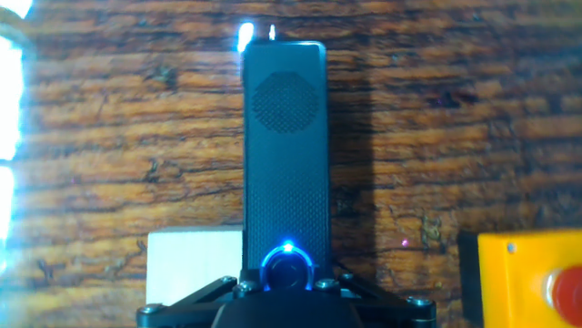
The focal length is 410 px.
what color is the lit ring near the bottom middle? blue
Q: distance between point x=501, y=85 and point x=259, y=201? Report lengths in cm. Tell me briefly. As the crow flies, point x=501, y=85 to point x=259, y=201 is 24.0 centimeters.
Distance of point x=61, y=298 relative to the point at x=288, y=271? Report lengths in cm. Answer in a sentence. In the real scene, the point at x=288, y=271 and point x=61, y=298 are separated by 17.6 centimeters, point to point.
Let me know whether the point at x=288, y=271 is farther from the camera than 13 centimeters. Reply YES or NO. YES
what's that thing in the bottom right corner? yellow box with a red button
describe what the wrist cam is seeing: A dark, boxy device with a round perforated patch and a glowing ring lies on a wood-grain surface, with a white block to its left, a yellow box with a red button at right, and black gripper parts at the bottom edge.
